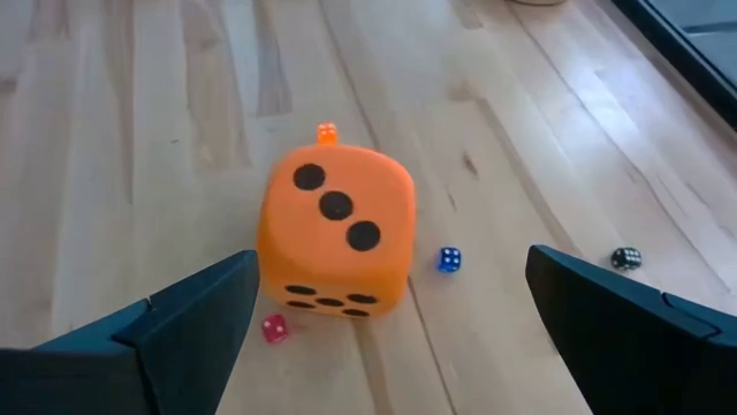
How far ahead of the fingertips is the orange die at column 336, row 226, measured along the gripper's pointing direction, in m? Answer in JSON.
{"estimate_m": 0.075}
What lateral correction lines the TCP up with the orange die at column 336, row 226, in m? Answer in JSON. Positive means left.
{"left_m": 0.026}
